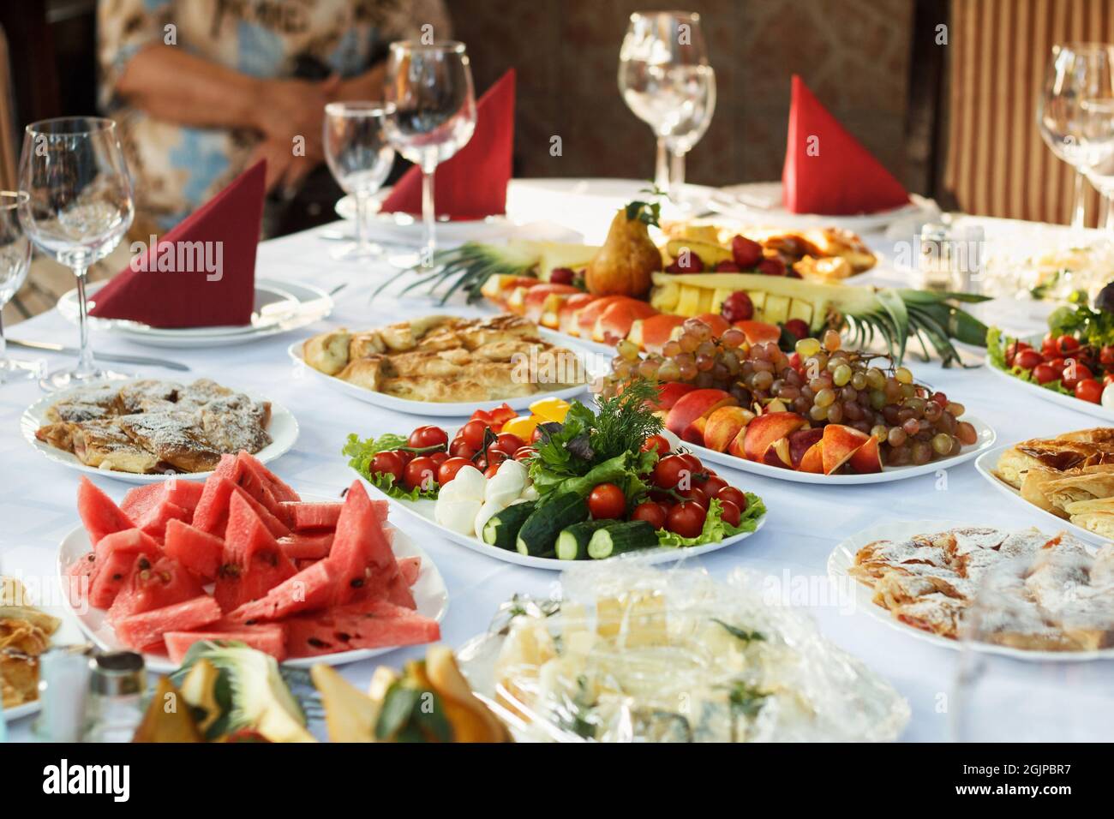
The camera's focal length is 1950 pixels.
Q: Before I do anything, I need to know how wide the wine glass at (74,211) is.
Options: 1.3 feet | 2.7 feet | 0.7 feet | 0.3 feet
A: 0.3 feet
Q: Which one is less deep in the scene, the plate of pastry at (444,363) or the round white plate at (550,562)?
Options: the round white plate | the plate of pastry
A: the round white plate
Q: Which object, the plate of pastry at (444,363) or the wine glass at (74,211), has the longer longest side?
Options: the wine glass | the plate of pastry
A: the plate of pastry
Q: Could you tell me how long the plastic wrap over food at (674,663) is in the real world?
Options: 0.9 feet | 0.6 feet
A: 0.9 feet
